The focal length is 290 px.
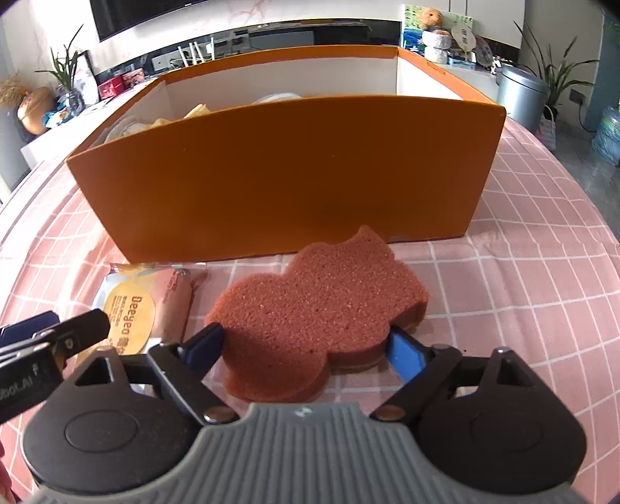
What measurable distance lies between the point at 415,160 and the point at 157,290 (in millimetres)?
189

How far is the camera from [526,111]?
2.909ft

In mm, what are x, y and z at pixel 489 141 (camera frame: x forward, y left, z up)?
(151, -121, 79)

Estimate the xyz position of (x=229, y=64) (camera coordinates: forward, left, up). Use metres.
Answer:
(0.276, 0.090, 0.232)

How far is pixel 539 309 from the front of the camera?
172mm

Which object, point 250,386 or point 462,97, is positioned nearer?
point 250,386

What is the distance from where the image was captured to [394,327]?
12.4cm

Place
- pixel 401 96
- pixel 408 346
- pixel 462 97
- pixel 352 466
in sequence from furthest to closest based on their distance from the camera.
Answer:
1. pixel 462 97
2. pixel 401 96
3. pixel 408 346
4. pixel 352 466

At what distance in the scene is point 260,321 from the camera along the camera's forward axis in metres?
0.133

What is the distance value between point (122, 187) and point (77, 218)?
22.2 cm

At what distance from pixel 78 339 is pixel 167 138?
0.390 ft

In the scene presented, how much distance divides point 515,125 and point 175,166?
544mm

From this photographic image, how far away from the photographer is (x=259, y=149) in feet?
0.503

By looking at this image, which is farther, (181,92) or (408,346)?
(181,92)

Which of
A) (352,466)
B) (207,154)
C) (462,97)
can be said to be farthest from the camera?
(462,97)

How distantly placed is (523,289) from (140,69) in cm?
196.4

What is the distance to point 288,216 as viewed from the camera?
0.639 feet

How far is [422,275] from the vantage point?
203 millimetres

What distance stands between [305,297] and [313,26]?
1.568m

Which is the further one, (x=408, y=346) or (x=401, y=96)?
(x=401, y=96)

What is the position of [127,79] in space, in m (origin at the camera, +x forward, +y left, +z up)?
(1.277, 1.100, 1.122)

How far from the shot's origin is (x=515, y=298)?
0.592ft

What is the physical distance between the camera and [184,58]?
1.179m
